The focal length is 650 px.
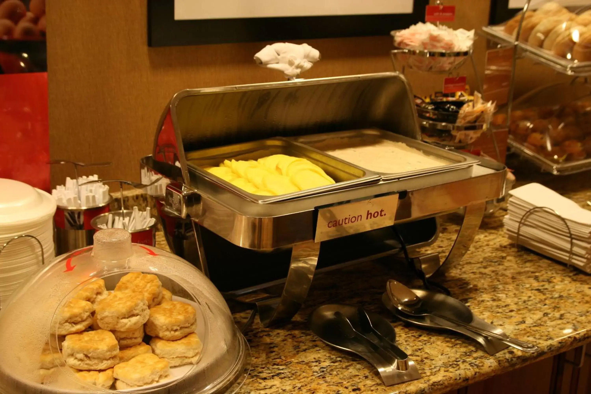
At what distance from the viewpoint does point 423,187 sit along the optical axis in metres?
1.19

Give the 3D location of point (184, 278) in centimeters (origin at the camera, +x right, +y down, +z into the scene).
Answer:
(-19, 14, 109)

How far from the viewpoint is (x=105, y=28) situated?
1.43 m

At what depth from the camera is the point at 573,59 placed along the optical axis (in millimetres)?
1829

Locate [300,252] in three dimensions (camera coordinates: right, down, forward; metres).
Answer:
(0.01, 0.10, 1.11)

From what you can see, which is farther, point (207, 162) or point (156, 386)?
point (207, 162)

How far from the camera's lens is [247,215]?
1021 mm

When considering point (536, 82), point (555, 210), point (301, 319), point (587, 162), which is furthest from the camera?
point (536, 82)

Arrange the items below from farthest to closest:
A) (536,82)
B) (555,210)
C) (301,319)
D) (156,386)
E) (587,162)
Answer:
(536,82) > (587,162) > (555,210) > (301,319) > (156,386)

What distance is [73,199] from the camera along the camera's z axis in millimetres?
1315

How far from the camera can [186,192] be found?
1.10 meters

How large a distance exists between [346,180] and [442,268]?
346mm

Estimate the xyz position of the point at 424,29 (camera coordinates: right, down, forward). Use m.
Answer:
(0.32, -0.42, 1.64)

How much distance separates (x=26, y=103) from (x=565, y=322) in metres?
1.17

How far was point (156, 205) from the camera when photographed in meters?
1.28

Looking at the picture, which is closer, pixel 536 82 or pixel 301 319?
pixel 301 319

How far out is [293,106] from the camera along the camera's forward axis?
1.42 meters

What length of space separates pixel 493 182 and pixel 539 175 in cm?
97

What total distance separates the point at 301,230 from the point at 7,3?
2.43ft

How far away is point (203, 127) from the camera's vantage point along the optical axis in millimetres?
1334

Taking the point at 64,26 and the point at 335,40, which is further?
the point at 335,40

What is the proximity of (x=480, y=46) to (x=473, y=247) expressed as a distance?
803 millimetres

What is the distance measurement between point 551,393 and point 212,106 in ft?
3.05
